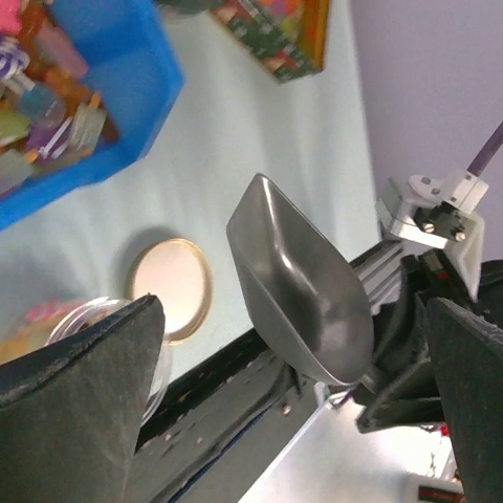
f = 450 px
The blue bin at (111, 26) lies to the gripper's left.
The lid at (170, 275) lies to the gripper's left.
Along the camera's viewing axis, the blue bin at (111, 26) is 24 cm out.
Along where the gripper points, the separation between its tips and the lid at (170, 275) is 15 cm.
